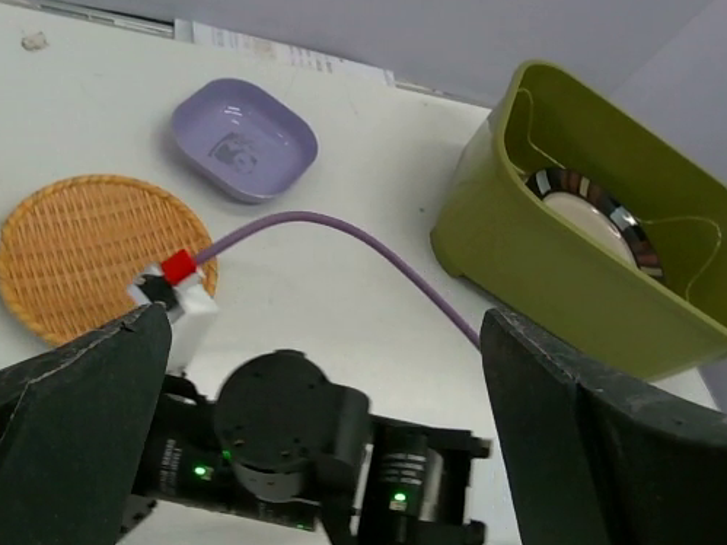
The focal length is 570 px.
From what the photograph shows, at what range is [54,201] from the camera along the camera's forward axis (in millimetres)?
481

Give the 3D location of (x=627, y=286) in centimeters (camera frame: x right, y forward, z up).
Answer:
(26.1, 57.4, -1.3)

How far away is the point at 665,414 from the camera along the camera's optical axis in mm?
79

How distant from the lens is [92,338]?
0.114 m

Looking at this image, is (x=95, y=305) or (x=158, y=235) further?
(x=158, y=235)

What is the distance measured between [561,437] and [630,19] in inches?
37.58

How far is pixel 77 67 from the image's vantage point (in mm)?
584

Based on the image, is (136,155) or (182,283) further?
(136,155)

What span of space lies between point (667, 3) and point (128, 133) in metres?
0.796

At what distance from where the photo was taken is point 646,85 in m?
0.955

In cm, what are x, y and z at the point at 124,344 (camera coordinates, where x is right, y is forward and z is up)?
(-5.1, 12.0, -1.5)

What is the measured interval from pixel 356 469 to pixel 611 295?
0.425 m

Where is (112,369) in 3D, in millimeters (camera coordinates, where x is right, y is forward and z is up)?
(-51, 114, -20)

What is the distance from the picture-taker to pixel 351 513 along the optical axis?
0.295 meters

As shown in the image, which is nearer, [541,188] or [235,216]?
[235,216]

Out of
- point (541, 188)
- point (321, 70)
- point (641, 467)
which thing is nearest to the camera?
point (641, 467)

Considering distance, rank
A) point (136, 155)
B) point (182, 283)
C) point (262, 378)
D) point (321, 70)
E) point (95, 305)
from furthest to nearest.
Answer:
point (321, 70), point (136, 155), point (95, 305), point (182, 283), point (262, 378)

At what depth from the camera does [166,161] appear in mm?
577

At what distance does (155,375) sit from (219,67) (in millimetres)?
620

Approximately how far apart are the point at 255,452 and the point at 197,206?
1.213 feet

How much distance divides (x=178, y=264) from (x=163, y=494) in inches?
5.17

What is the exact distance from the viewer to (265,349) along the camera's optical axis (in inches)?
20.70

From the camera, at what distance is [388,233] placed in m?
0.670
